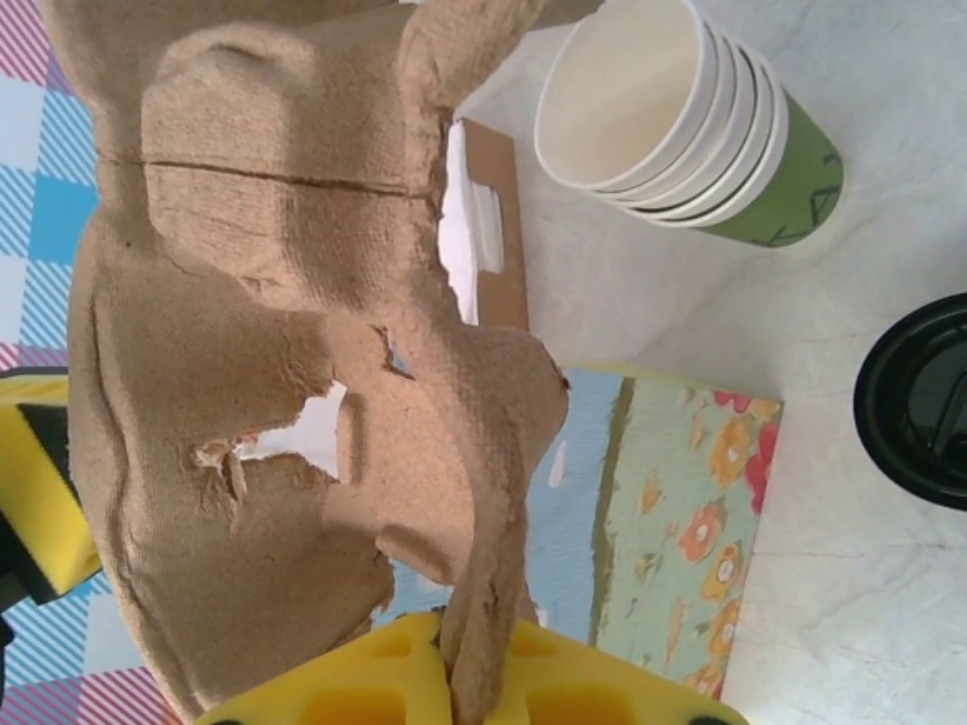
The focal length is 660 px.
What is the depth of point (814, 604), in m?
0.36
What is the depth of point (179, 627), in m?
0.11
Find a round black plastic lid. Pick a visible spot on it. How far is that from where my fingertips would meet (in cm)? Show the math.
Where the fingertips would meet: pixel (464, 649), depth ≈ 9.3 cm
Round black plastic lid: pixel (926, 379), depth ≈ 28.8 cm
Ahead = object depth - fingertip depth = 28.8 - 9.3 = 19.5 cm
Right of the fingertips ≈ 20.8 cm
Down from the fingertips ≈ -4.5 cm
Straight-line distance = √(ahead² + right² + down²) = √(19.5² + 20.8² + (-4.5)²) = 28.9 cm
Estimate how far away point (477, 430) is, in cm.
6.4
